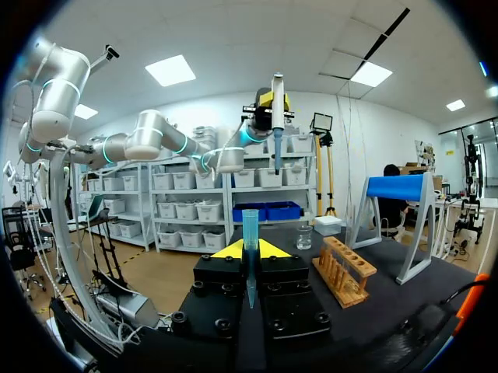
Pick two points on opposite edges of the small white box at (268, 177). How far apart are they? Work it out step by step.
True size ≈ 27.4 cm
Edges: (259, 177), (282, 177)
Size in pixels = 282 − 259 = 23 px
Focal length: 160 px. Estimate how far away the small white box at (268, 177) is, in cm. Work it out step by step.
Distance = focal length × true size ÷ size in pixels = 160 × 27.4 ÷ 23 = 190.6 cm
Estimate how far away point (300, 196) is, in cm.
255.4
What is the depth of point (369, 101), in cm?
254.7
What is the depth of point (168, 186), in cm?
210.3
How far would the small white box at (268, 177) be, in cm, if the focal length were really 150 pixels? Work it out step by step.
Distance = focal length × true size ÷ size in pixels = 150 × 27.4 ÷ 23 = 178.7 cm
